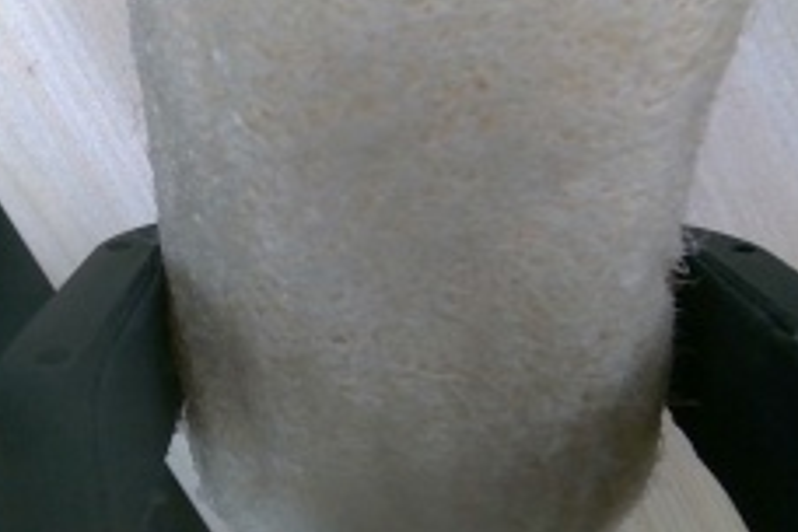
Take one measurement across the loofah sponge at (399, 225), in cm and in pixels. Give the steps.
Actual size ≈ 5.1 cm
Endpoints: (160, 230), (682, 220)
Size in the image = √((682 − 160)² + (230 − 220)²) = 522 px
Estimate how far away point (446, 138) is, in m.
0.062
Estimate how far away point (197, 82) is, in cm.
6.5
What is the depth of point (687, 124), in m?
0.065
